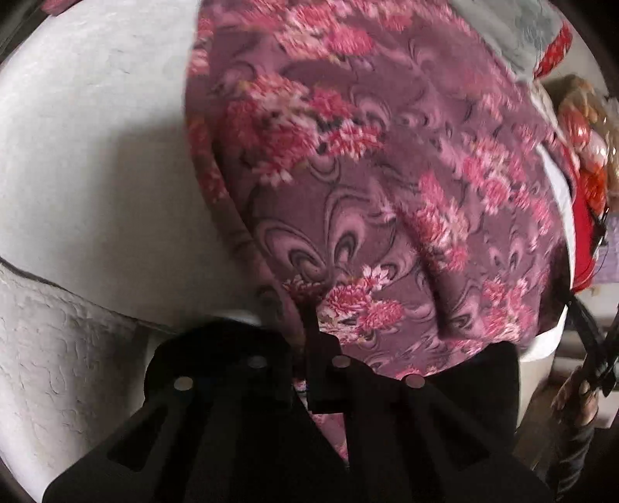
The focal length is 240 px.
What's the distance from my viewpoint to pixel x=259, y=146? 3.5 inches
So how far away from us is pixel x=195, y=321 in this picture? 4.5 inches
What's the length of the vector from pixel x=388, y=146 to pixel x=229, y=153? 2.8 inches
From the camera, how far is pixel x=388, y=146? 3.9 inches
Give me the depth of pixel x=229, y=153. 3.6 inches
